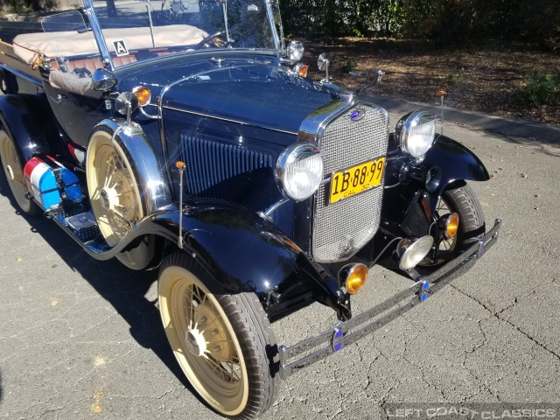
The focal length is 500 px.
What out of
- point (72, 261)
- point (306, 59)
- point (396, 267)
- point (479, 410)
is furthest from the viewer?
point (306, 59)

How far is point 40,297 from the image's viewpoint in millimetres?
3398

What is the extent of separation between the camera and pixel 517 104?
7.36 m

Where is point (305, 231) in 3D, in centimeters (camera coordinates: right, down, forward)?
(13, 11, 257)

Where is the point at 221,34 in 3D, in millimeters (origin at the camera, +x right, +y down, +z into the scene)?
(-426, -1283, 3627)

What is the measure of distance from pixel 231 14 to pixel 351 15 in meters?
10.9

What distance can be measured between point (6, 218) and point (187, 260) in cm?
312

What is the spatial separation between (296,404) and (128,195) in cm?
164

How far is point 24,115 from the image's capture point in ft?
13.6

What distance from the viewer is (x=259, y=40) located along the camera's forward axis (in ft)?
12.3

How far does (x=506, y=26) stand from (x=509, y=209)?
8529 mm

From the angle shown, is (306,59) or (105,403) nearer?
(105,403)

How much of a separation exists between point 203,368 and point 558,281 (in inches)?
98.8

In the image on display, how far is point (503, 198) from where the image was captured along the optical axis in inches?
187

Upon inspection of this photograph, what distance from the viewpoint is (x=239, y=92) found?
2.80m

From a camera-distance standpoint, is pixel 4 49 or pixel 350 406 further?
pixel 4 49

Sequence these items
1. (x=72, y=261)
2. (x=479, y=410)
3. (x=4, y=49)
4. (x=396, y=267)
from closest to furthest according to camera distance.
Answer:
1. (x=479, y=410)
2. (x=396, y=267)
3. (x=72, y=261)
4. (x=4, y=49)

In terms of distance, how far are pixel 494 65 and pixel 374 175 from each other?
824 centimetres

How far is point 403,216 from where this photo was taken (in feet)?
10.1

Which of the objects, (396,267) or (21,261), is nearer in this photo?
(396,267)

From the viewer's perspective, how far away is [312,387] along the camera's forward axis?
8.63 feet

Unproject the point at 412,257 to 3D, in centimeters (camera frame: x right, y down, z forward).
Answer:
(71, 25, 264)

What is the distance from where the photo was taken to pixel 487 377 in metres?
2.66
